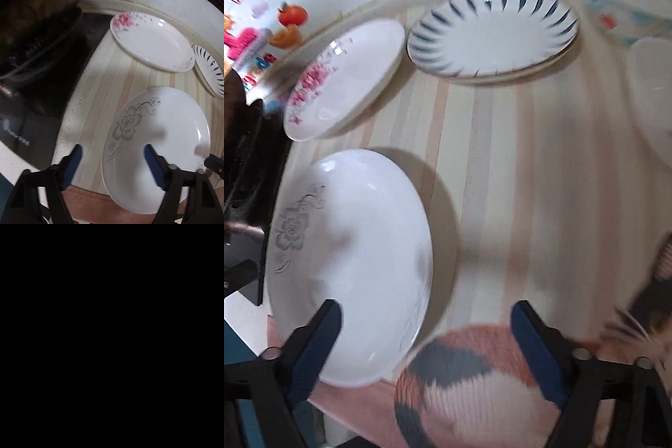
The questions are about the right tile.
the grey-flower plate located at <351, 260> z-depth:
19.3 cm.
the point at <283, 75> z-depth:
33.7 cm.
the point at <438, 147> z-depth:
18.2 cm.
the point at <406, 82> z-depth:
21.1 cm.
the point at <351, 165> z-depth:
20.7 cm.
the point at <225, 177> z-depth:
21.2 cm.
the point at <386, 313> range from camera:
17.1 cm.
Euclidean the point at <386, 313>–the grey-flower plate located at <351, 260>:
5.4 cm.
